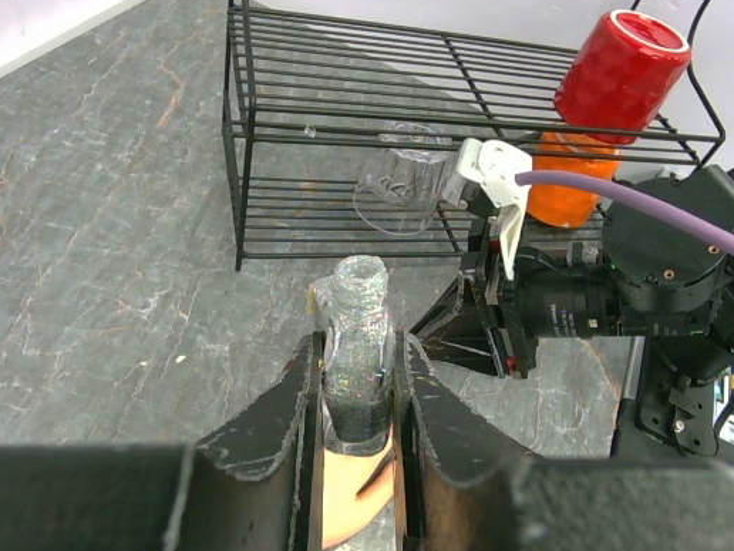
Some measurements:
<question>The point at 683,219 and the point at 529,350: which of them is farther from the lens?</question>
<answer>My answer is the point at 529,350.</answer>
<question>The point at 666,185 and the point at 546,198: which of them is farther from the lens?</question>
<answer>My answer is the point at 546,198.</answer>
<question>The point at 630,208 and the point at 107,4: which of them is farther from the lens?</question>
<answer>My answer is the point at 107,4.</answer>
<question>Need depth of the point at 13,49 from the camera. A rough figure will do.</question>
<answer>The depth is 61 cm.</answer>
